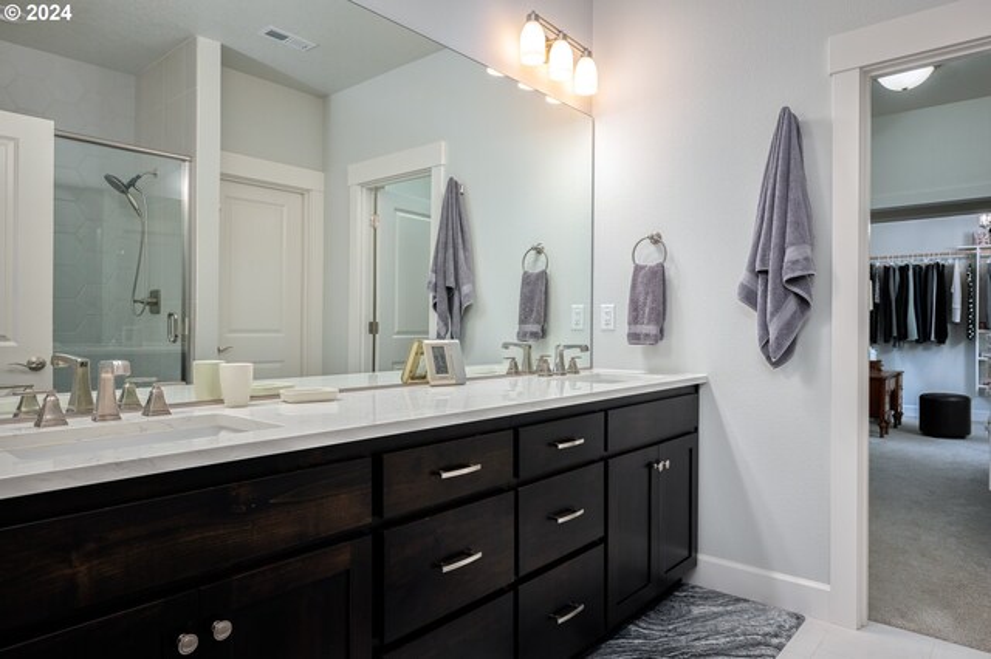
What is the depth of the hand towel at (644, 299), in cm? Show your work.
Edges: (648, 263), (645, 345)
Real size ≈ 34.3 cm
Size in pixels = √((648 - 645)² + (345 - 263)²) = 82 px
Focal length ≈ 630 px
Depth = focal length × real size / size in pixels = 630 × 34.3 / 82 = 263.5 cm
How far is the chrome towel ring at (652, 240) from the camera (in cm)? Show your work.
Edges: (631, 250), (667, 250)
Real size ≈ 15.4 cm
Size in pixels = 667 - 631 = 36 px
Depth = focal length × real size / size in pixels = 630 × 15.4 / 36 = 269.5 cm
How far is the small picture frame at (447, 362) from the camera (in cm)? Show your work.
Edges: (444, 339), (444, 385)
Real size ≈ 15.7 cm
Size in pixels = 385 - 339 = 46 px
Depth = focal length × real size / size in pixels = 630 × 15.7 / 46 = 215.0 cm
